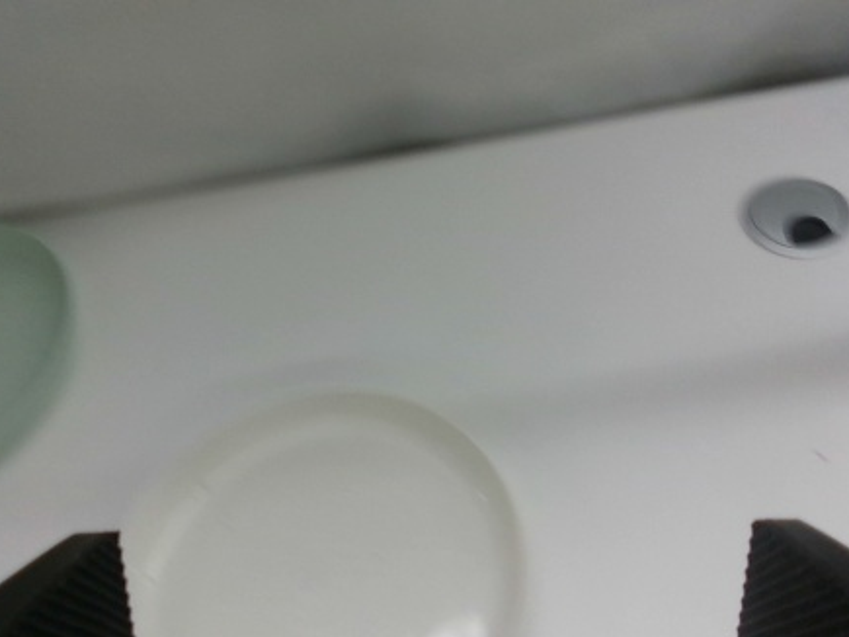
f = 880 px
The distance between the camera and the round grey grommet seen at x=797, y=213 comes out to 48 centimeters.
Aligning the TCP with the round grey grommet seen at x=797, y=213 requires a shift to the right.
